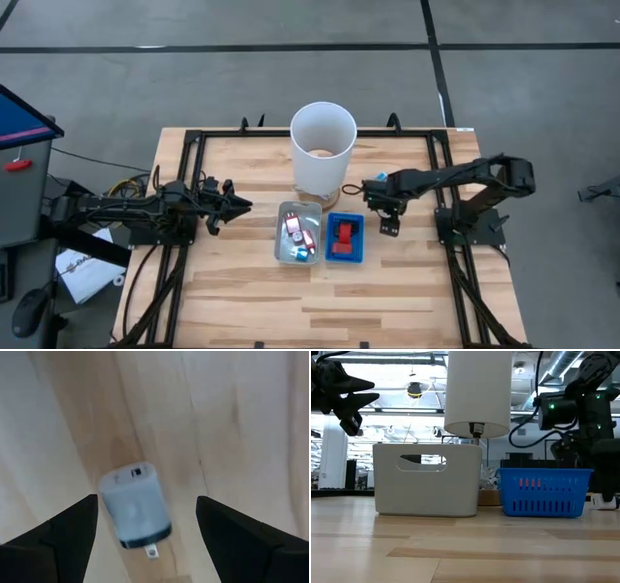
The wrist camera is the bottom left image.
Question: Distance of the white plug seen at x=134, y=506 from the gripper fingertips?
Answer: 0.6 in.

